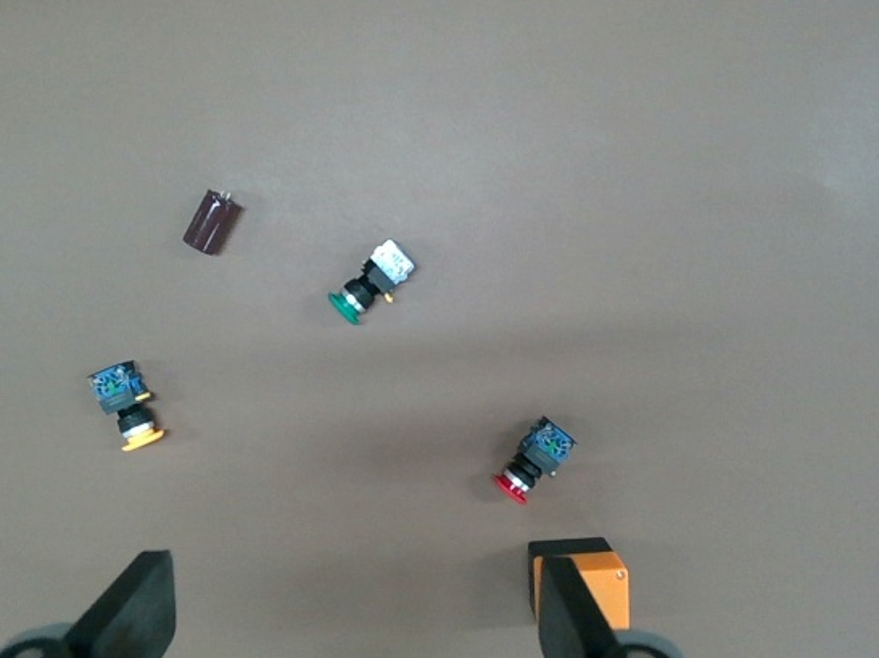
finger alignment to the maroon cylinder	left by 146 mm / up by 128 mm
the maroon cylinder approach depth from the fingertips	394 mm
